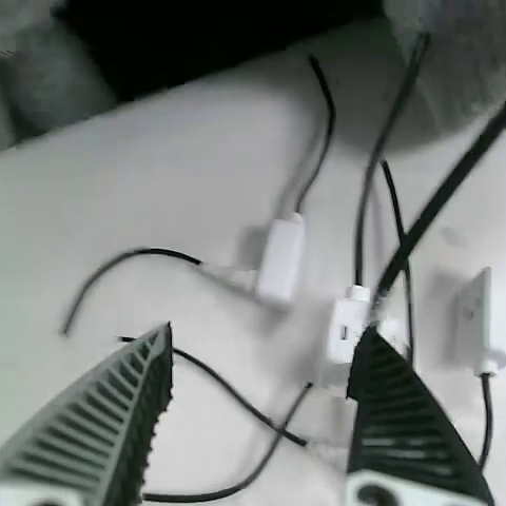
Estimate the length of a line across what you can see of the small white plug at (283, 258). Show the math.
True size ~ 2.2 cm
Opposite edges: (264, 253), (300, 263)
Size in pixels = sqrt((300 - 264)**2 + (263 - 253)**2) = 37 px
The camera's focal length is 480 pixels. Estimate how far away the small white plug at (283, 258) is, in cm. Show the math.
Depth = focal length * true size / size in pixels = 480 * 2.2 / 37 = 28.5 cm
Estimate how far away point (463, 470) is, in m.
0.08
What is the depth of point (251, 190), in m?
0.30
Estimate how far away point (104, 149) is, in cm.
32.9
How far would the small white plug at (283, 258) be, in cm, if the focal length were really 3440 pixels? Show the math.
Depth = focal length * true size / size in pixels = 3440 * 2.2 / 37 = 204.5 cm
